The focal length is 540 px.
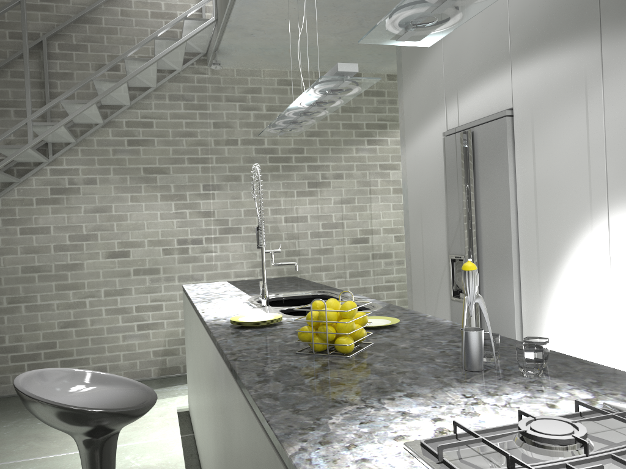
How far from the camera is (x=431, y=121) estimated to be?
13.7 ft

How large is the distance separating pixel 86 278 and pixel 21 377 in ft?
11.2

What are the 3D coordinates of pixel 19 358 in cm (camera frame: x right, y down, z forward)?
(-262, 111, 484)

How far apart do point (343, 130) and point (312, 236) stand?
116cm

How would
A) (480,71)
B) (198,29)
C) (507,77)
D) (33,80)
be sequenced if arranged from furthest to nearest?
(33,80) > (198,29) > (480,71) > (507,77)

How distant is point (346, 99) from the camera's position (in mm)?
2848

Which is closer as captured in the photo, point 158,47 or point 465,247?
point 465,247

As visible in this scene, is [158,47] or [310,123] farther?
[158,47]

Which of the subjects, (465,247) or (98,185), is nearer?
(465,247)

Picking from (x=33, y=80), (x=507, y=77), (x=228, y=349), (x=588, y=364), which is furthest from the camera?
(x=33, y=80)

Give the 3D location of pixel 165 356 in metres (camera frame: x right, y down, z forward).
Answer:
(-1.41, 1.18, 5.21)

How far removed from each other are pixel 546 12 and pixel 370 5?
57.6 inches

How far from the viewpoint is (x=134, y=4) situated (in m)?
5.13

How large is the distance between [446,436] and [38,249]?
4.79 meters

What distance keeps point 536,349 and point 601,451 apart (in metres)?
0.53

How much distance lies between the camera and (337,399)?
1.24 meters

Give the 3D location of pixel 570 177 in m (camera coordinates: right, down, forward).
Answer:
(1.34, -0.30, 2.83)

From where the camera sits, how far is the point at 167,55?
4.75 m

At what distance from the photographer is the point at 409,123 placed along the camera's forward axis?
4.53m

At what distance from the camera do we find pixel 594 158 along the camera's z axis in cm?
267

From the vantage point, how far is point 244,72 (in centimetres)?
543

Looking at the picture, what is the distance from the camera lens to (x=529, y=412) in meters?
1.09

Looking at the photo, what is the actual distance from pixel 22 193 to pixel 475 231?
12.8ft
